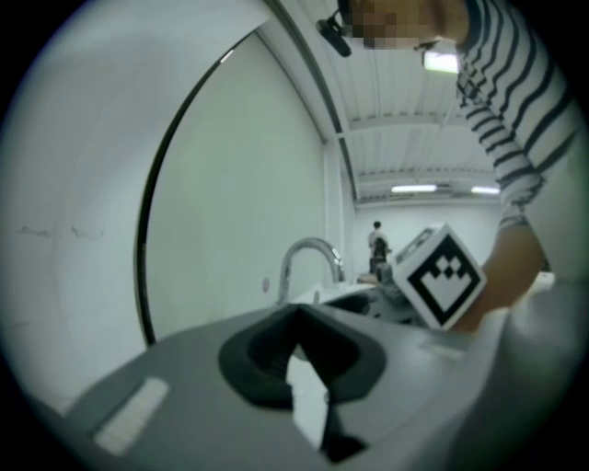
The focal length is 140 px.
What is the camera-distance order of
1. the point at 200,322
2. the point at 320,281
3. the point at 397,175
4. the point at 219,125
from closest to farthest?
the point at 200,322 → the point at 219,125 → the point at 320,281 → the point at 397,175

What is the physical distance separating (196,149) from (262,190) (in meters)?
0.304

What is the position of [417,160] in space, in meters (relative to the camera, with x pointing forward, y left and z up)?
(2.142, -2.536, 1.565)

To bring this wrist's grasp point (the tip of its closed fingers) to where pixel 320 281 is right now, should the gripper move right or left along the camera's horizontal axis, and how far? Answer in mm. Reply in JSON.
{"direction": "right", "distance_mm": 240}

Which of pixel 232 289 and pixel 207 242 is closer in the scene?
pixel 207 242

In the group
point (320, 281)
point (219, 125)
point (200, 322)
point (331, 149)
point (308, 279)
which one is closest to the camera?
point (200, 322)

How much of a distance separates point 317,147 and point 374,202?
3.363 m

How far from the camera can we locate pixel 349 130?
1587 millimetres

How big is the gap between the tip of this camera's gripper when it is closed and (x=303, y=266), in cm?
85.9

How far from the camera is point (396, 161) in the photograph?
2.339 m

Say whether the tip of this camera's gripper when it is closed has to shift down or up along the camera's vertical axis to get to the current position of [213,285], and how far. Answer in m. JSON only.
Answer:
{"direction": "down", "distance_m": 0.090}

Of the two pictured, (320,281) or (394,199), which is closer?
(320,281)

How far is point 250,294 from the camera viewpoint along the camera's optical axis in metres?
0.468

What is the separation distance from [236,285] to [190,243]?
0.200 m

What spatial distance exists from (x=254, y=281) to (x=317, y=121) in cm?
187.8

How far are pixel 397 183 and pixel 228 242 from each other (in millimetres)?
4015

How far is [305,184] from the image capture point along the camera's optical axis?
103.0 centimetres

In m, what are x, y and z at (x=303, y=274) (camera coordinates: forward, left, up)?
(0.946, -0.049, -0.278)

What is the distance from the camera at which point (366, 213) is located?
13.895ft

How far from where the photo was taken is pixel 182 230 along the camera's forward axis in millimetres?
280

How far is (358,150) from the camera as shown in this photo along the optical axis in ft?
7.275

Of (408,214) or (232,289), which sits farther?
(408,214)

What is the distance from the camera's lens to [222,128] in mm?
369

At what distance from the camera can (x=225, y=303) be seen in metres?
0.371

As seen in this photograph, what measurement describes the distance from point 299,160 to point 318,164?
0.606 metres

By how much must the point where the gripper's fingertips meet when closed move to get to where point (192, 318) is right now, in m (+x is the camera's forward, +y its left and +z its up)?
(0.162, 0.271, -0.160)

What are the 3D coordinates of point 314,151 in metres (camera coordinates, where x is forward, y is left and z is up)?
(1.322, -0.189, 0.883)
